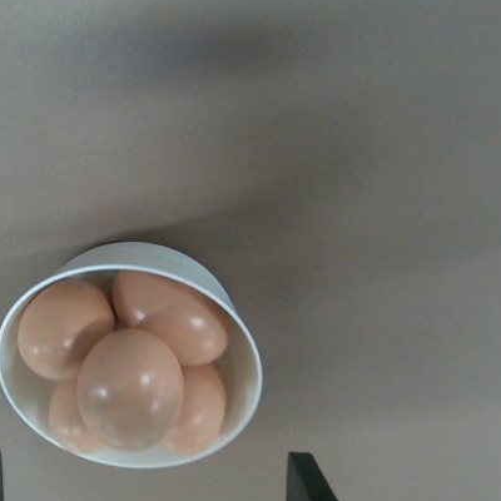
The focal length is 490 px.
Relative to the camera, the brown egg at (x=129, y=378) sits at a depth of 0.185 m.
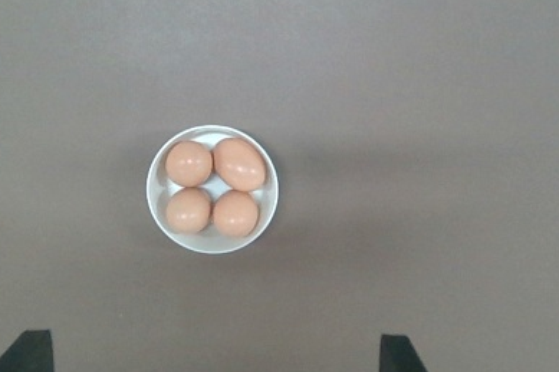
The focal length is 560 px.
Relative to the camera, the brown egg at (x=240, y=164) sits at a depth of 0.501 m.
